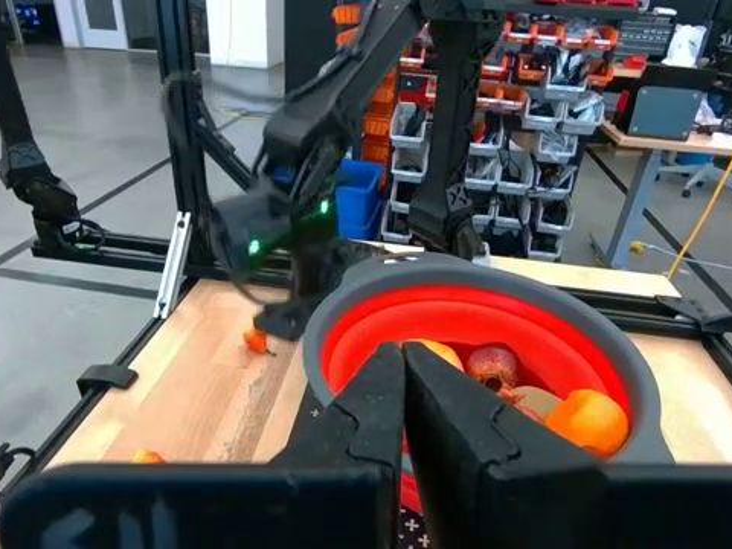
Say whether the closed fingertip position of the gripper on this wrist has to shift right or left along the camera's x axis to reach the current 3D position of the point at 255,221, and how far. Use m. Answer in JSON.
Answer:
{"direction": "left", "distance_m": 0.108}

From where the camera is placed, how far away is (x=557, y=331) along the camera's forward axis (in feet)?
1.148

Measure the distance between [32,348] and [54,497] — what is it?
2264mm

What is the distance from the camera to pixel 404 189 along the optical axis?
2.493 meters

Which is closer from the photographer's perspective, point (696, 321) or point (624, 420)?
point (624, 420)

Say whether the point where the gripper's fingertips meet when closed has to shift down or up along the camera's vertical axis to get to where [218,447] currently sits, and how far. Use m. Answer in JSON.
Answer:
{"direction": "down", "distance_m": 0.152}

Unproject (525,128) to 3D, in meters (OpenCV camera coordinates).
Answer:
(0.722, -0.662, 2.266)

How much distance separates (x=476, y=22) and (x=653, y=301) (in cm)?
51.1

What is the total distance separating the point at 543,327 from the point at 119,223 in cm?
282.8

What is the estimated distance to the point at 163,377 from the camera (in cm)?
56.1

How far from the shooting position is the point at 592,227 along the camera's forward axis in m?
3.314

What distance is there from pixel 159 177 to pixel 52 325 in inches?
63.61

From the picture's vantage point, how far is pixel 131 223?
2734 mm

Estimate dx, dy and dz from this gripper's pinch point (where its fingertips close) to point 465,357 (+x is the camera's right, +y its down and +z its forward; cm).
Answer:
(6.6, 4.1, 25.3)

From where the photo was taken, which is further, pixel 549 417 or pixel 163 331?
pixel 163 331

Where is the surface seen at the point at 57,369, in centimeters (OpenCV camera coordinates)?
(-115.3, 35.5, 178.8)

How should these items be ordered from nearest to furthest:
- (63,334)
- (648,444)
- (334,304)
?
(648,444) → (334,304) → (63,334)

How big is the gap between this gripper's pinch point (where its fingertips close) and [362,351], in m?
0.239

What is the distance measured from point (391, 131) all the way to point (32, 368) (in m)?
1.811

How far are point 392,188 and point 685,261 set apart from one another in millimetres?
1967

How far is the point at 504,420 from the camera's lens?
2.72 inches

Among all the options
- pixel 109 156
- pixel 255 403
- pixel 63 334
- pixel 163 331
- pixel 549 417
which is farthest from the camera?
pixel 109 156

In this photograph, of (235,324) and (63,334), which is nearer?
(235,324)

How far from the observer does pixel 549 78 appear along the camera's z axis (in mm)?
2223

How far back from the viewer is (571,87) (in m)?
2.201

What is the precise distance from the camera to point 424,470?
0.085 metres

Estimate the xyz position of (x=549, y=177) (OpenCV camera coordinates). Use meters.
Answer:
(0.876, -0.463, 2.387)
